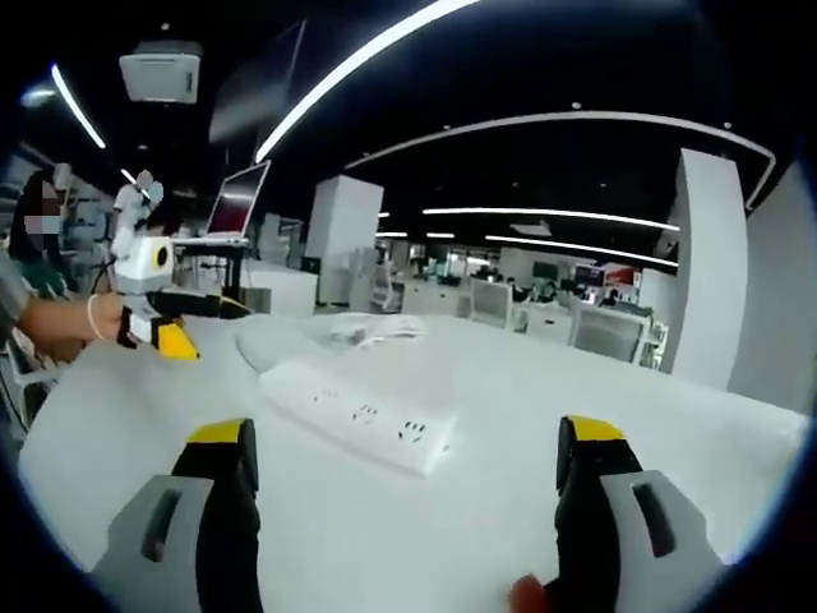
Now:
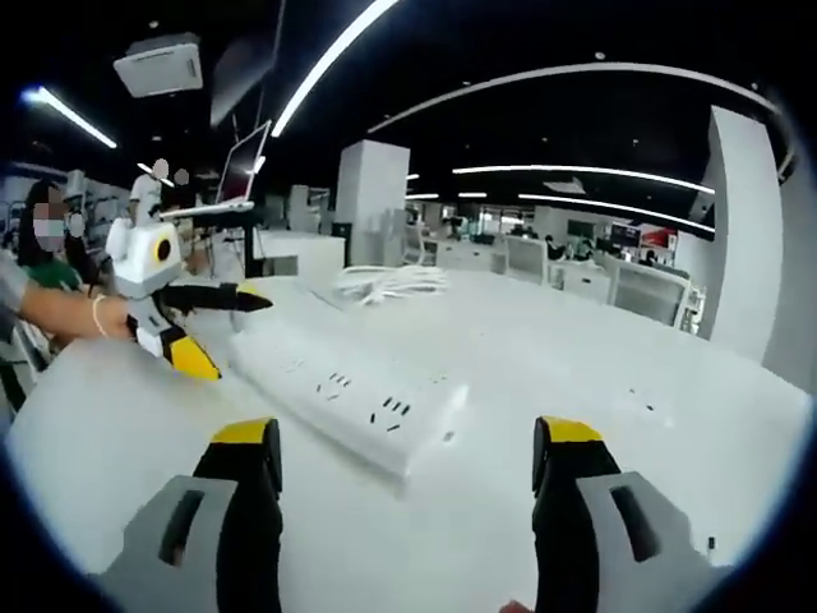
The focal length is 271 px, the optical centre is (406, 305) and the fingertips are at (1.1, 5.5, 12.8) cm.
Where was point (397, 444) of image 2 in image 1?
[397, 459]
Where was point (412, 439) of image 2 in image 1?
[410, 457]
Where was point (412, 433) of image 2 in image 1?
[409, 453]
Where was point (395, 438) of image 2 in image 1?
[394, 455]
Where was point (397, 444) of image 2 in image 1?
[397, 459]
